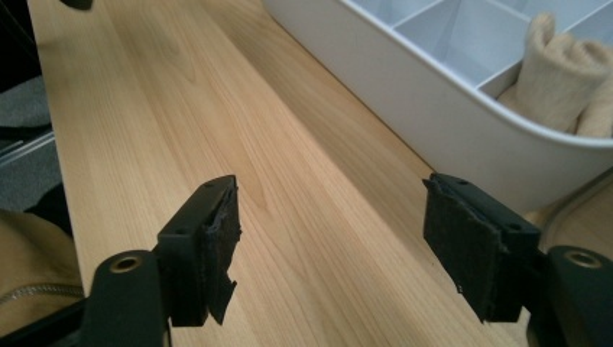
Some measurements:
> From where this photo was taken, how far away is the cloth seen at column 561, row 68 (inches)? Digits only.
4.8
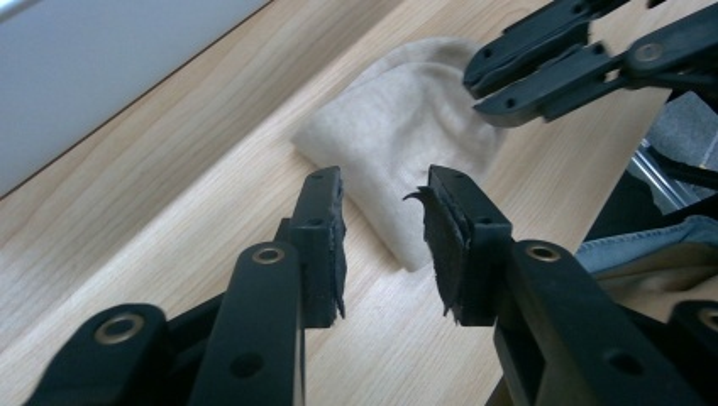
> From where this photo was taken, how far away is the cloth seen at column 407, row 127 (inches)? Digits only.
7.5
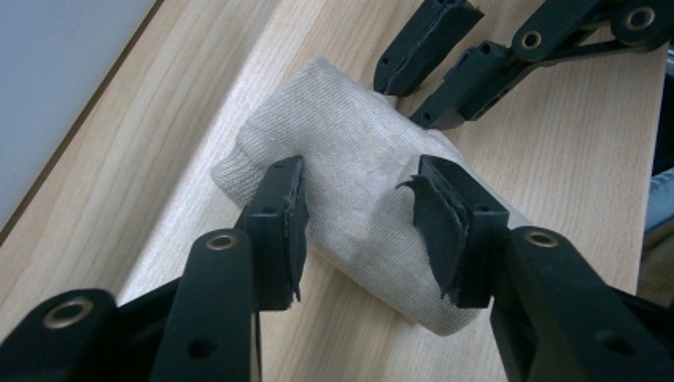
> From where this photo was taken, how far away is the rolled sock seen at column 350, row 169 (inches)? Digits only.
4.2
